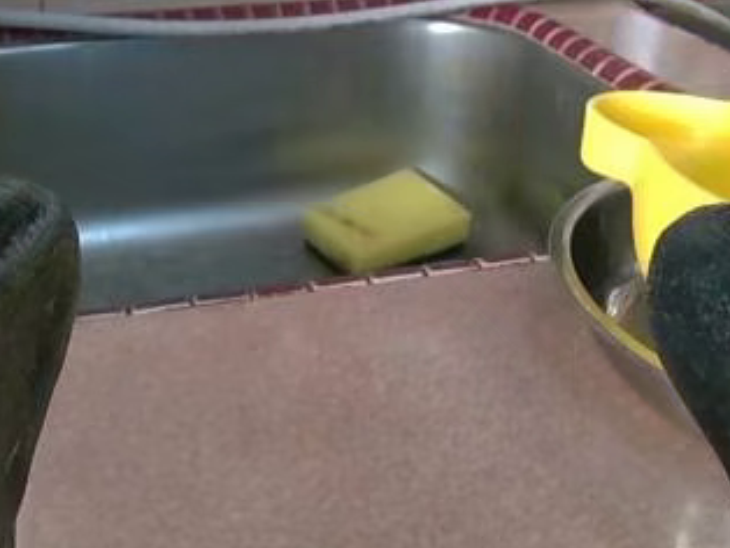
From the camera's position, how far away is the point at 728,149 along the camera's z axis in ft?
0.98

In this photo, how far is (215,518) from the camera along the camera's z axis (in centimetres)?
22.2

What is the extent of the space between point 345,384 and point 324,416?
15mm

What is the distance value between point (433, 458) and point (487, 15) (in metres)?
0.44

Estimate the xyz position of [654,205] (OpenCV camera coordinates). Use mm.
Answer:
(73, -18, 240)

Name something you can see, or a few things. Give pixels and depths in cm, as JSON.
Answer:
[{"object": "yellow sponge", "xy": [387, 221], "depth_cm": 62.2}]

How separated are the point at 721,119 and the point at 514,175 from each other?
1.056 feet

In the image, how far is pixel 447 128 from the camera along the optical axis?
2.124 ft

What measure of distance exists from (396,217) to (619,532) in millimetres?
415

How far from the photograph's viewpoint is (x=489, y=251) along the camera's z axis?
2.065 ft

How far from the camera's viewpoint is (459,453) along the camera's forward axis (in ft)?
0.80

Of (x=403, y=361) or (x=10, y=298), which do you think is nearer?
(x=10, y=298)

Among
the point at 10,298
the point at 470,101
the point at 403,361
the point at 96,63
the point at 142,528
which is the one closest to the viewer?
the point at 10,298

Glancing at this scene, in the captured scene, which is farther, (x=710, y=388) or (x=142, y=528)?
(x=142, y=528)

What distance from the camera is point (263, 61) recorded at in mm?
594

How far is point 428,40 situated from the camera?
0.62 m

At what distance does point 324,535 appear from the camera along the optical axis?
0.22 meters

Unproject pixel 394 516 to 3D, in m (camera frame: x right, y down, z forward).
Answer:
(0.006, 0.056, 0.226)
